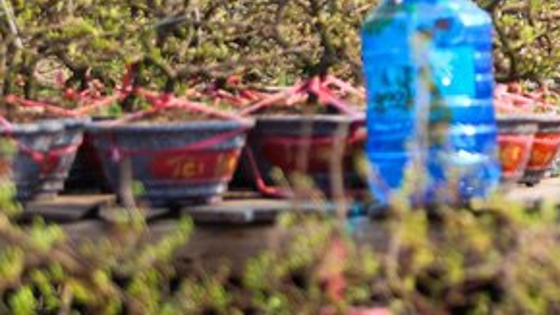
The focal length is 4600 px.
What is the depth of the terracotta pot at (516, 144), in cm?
1367.3
